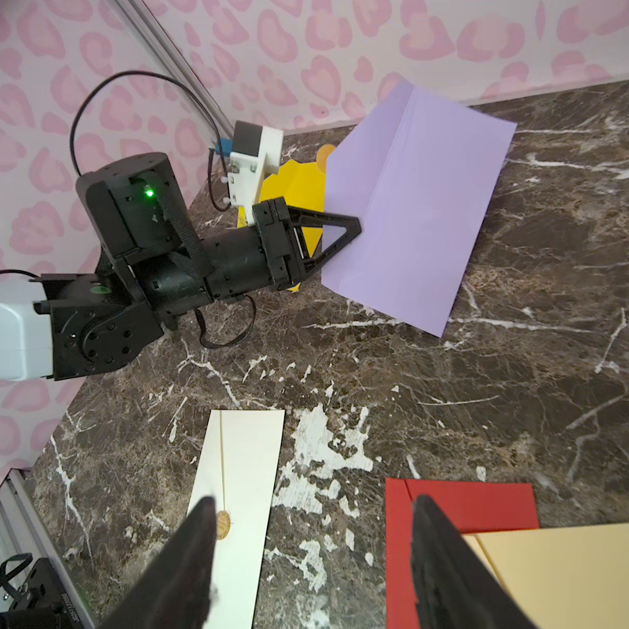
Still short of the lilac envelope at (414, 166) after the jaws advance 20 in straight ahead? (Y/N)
N
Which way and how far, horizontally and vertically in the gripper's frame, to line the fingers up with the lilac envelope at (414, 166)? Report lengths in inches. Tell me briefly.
It's 4.0 in right and 2.1 in up.
